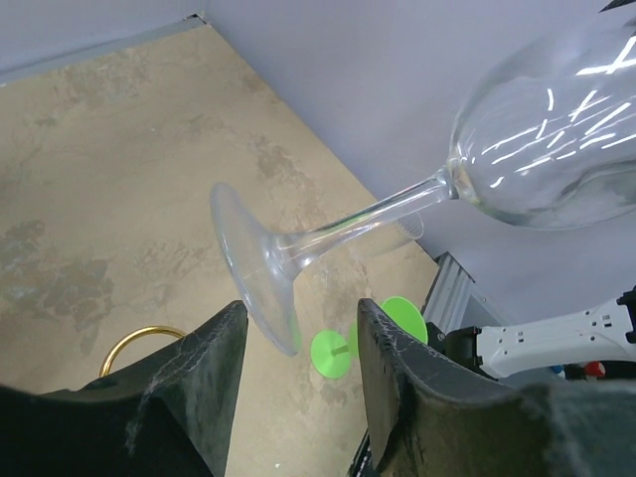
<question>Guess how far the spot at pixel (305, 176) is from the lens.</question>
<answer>around 746 millimetres</answer>
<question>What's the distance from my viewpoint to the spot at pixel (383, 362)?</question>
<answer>around 90 millimetres</answer>
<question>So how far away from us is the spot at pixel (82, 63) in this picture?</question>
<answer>around 582 millimetres</answer>
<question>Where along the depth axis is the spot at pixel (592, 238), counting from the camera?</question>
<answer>around 708 millimetres</answer>
